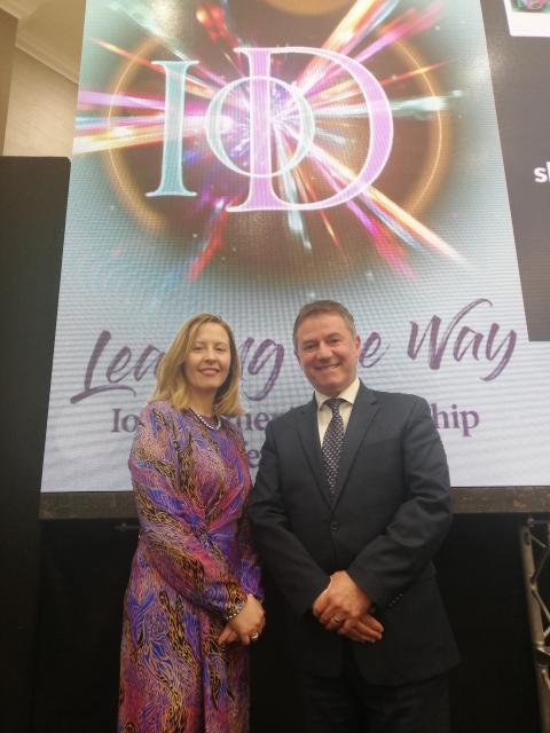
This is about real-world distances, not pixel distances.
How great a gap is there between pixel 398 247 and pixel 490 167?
0.59 metres

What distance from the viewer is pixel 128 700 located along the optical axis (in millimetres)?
1333

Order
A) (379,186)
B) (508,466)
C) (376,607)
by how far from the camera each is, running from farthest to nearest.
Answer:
1. (379,186)
2. (508,466)
3. (376,607)

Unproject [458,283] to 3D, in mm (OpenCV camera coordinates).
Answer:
(750, -339, 2107)

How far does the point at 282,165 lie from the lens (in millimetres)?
2297

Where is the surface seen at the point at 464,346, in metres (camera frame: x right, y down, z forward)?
(0.75, -0.08, 2.04)

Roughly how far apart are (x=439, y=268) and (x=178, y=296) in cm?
108

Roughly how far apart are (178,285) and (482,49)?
6.00 ft

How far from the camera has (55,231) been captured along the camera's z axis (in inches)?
89.5

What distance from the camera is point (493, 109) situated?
7.72 feet

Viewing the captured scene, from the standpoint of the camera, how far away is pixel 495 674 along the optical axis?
6.55ft

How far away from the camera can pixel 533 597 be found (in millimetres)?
1892

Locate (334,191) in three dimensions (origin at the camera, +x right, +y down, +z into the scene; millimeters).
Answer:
(256, -759, 2244)

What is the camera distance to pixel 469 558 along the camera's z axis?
2.09m

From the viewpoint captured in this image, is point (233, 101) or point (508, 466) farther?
point (233, 101)

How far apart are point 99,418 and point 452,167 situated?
1.83m

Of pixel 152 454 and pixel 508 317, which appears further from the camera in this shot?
pixel 508 317

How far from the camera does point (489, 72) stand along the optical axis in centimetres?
240

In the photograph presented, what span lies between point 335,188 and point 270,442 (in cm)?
124

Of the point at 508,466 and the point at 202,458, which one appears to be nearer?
the point at 202,458

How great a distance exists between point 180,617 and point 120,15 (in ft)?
8.70

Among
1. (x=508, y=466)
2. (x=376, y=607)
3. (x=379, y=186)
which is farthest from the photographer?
(x=379, y=186)

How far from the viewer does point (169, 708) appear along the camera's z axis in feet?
4.19
